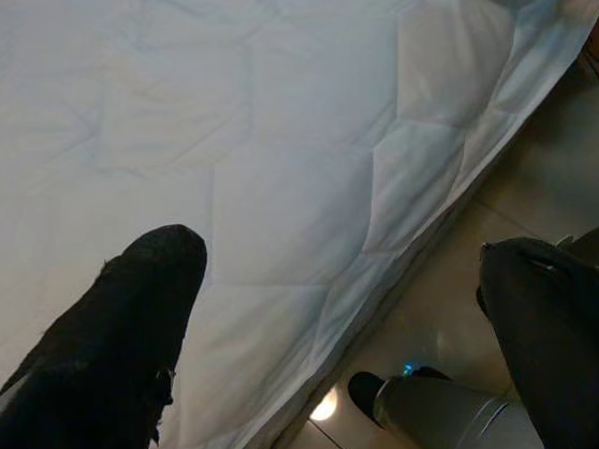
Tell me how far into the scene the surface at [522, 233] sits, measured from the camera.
856 millimeters

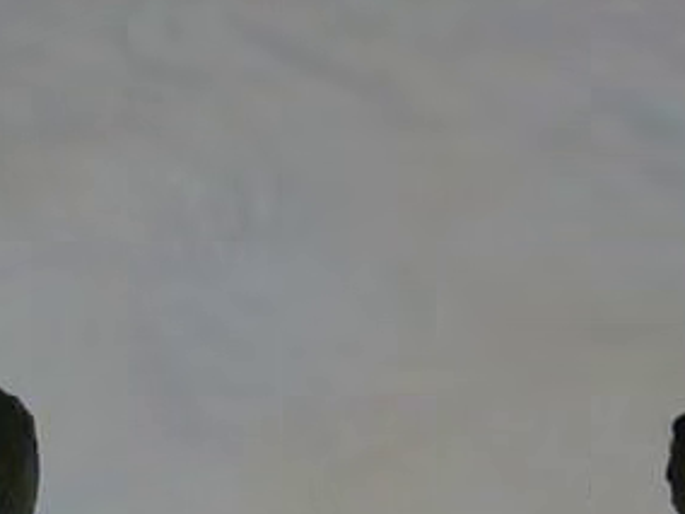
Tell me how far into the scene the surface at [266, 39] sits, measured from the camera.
472 millimeters

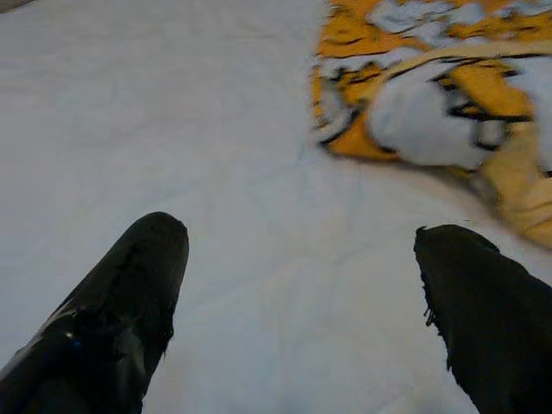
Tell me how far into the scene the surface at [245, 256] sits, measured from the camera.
260 millimeters

